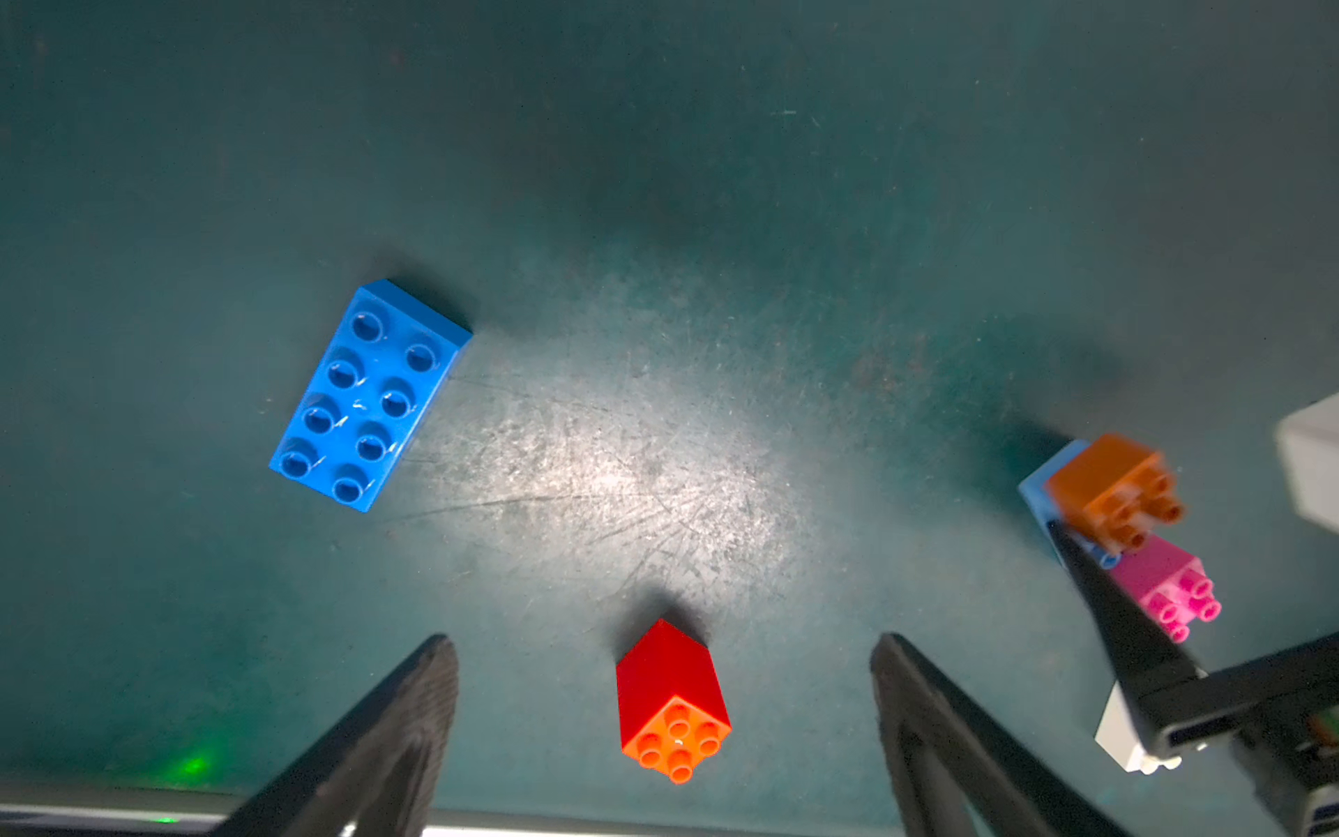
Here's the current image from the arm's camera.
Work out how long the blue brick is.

It comes to about 6.5 cm.

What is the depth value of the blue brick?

Its depth is about 14.3 cm.

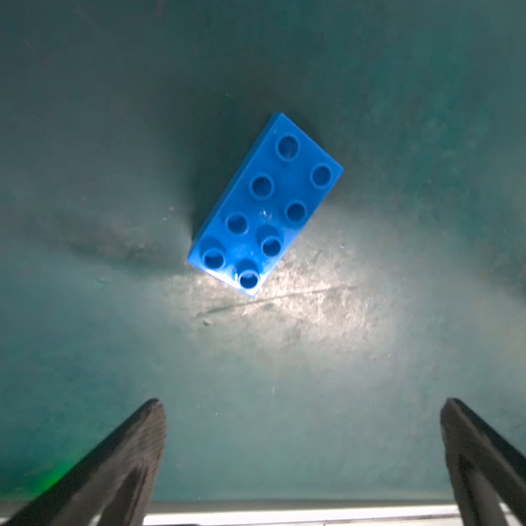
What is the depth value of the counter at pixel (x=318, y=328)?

Its depth is about 16.1 cm.

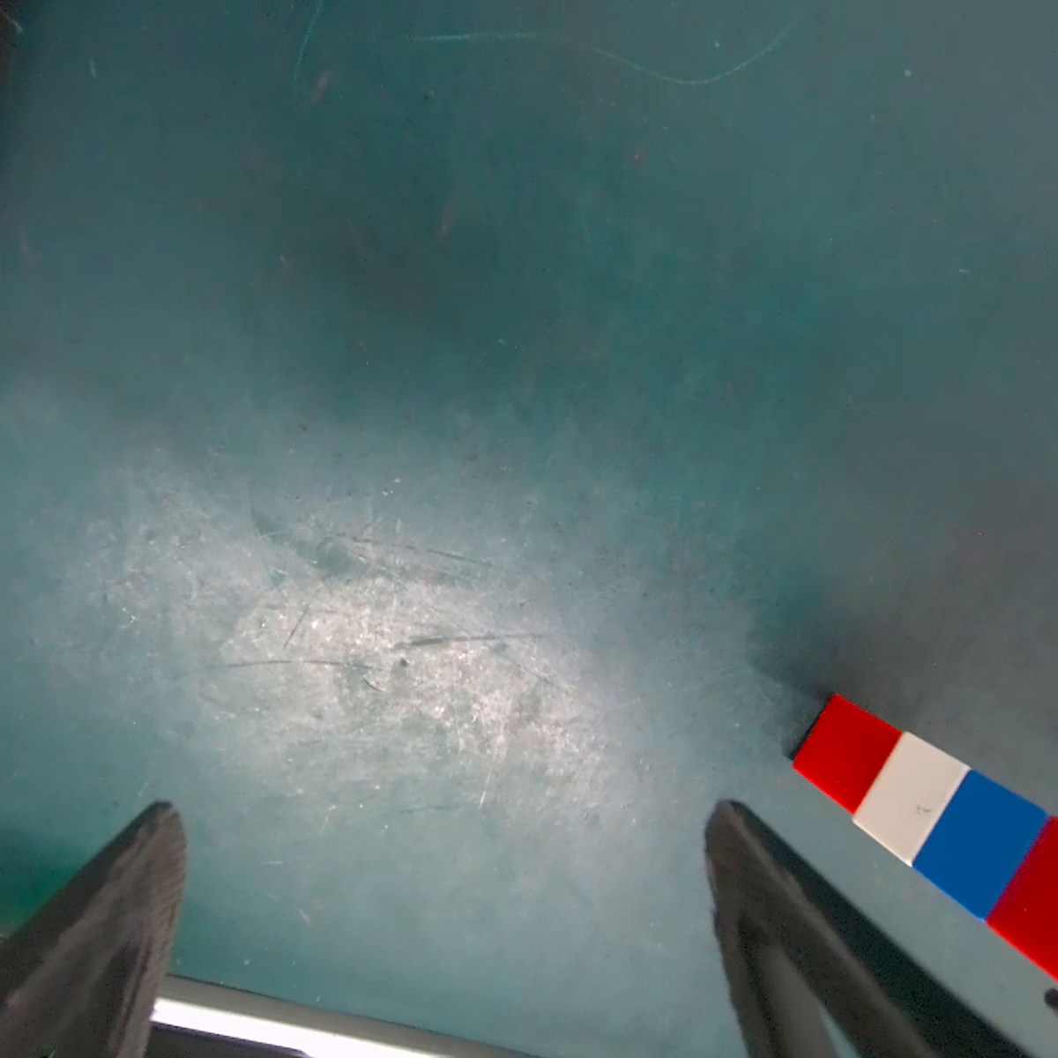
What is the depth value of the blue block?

Its depth is about 16.3 cm.

